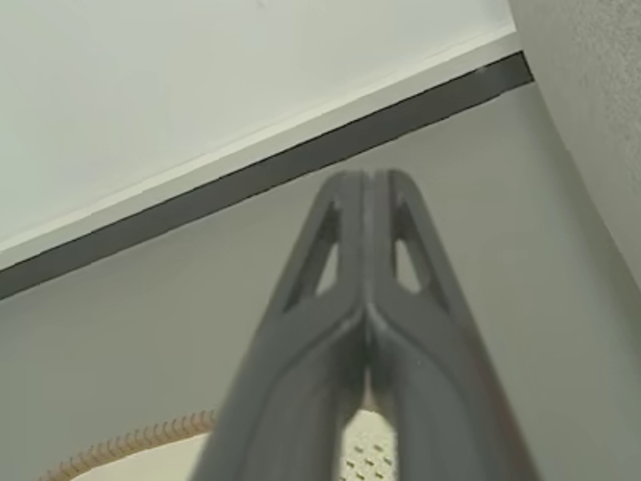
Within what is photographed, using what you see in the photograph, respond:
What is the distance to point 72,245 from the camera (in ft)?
2.757

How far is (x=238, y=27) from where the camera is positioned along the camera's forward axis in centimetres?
66.3

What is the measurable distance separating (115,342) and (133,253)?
108 millimetres

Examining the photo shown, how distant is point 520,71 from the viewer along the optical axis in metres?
0.687

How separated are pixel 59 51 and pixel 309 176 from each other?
0.251m

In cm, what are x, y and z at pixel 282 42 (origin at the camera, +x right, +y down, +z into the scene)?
(-3.4, -17.4, 67.3)

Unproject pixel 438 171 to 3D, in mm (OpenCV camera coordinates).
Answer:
(108, -64, 703)

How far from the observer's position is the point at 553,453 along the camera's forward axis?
0.517 meters

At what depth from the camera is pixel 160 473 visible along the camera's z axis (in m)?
0.510

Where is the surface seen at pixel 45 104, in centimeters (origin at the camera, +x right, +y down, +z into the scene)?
(-24.6, -12.4, 71.5)

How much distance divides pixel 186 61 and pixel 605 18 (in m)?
0.453

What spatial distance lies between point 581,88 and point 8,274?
69.9 centimetres

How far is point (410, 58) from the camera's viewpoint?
2.252 feet

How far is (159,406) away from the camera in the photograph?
709mm

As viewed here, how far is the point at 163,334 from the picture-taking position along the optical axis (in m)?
0.762

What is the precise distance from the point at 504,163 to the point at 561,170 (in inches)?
2.27

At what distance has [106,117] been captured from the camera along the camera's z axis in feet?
2.386

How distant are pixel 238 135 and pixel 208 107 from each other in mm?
42
